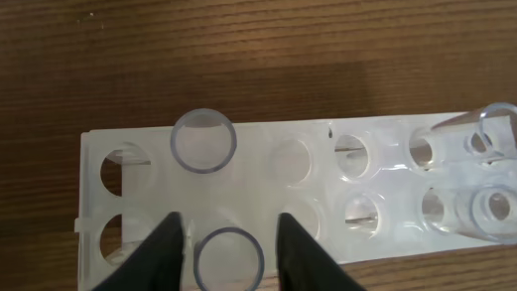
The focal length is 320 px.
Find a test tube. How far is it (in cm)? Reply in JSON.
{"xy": [488, 135], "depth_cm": 14.0}
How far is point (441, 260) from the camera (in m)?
0.21
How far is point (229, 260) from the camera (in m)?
0.11
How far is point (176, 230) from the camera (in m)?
0.10
